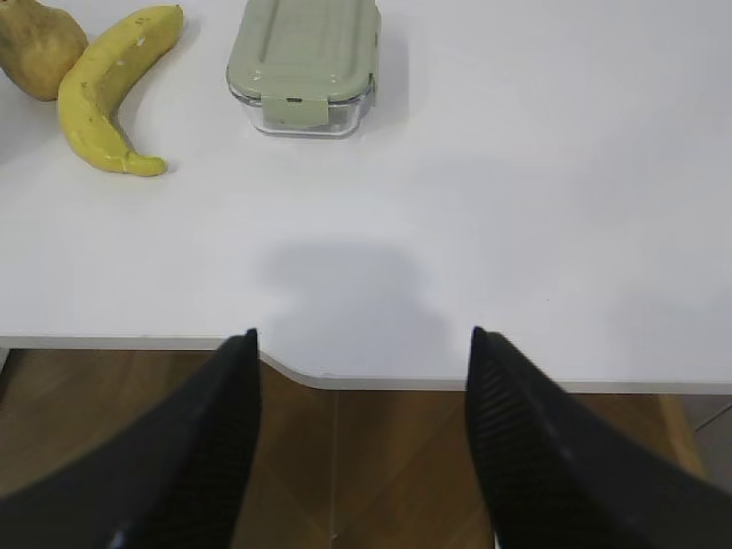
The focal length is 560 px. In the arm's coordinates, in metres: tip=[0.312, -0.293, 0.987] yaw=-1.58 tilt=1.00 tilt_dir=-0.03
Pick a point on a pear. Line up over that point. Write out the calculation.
Pear: at (41, 39)
Spot straight below the gripper: (345, 515)
Gap right in the picture: about -0.225 m
Gap up in the picture: about 0.321 m
Picture right, in the arm's axes = (cos(yaw), sin(yaw)) = (cos(-1.58), sin(-1.58)) = (-0.009, -1.000)
Picture up, in the arm's axes = (-sin(yaw), cos(yaw)) = (1.000, -0.009)
Move = gap right * picture right + gap up * picture up = -0.225 * (-0.009, -1.000) + 0.321 * (1.000, -0.009) = (0.323, 0.222) m
New position = tip + move = (0.312, -0.293) + (0.323, 0.222) = (0.635, -0.071) m
Length of the move = sqrt(0.323^2 + 0.222^2) = 0.392 m
Lined up before moving (within 0.02 m)? 0.392 >= 0.02, so no
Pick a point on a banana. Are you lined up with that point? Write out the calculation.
Banana: at (120, 56)
Spot straight below the gripper: (345, 515)
Gap right in the picture: about -0.177 m
Gap up in the picture: about 0.331 m
Picture right, in the arm's axes = (cos(yaw), sin(yaw)) = (cos(-1.58), sin(-1.58)) = (-0.009, -1.000)
Picture up, in the arm's axes = (-sin(yaw), cos(yaw)) = (1.000, -0.009)
Move = gap right * picture right + gap up * picture up = -0.177 * (-0.009, -1.000) + 0.331 * (1.000, -0.009) = (0.333, 0.174) m
New position = tip + move = (0.312, -0.293) + (0.333, 0.174) = (0.645, -0.119) m
Length of the move = sqrt(0.333^2 + 0.174^2) = 0.376 m
Lined up (within 0.02 m)? 0.376 >= 0.02, so no
